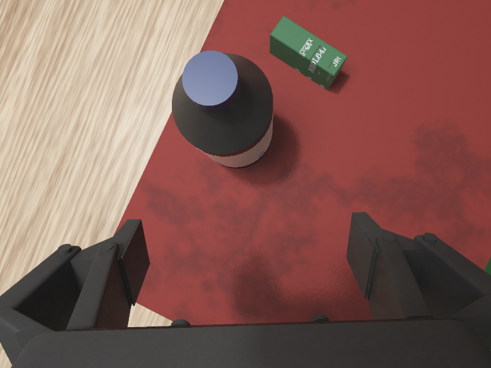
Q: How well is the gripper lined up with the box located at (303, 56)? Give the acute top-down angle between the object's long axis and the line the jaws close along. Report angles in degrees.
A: 37°.
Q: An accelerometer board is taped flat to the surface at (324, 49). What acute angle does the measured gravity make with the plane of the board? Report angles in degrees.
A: 90°.
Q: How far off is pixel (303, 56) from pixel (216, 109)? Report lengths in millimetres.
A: 141 mm.
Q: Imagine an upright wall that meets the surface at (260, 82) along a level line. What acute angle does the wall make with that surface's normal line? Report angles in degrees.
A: 54°.
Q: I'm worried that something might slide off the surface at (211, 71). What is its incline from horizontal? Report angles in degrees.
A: 0°.
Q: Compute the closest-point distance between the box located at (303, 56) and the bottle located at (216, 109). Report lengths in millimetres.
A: 49 mm.
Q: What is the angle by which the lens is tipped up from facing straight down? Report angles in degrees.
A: 5°.
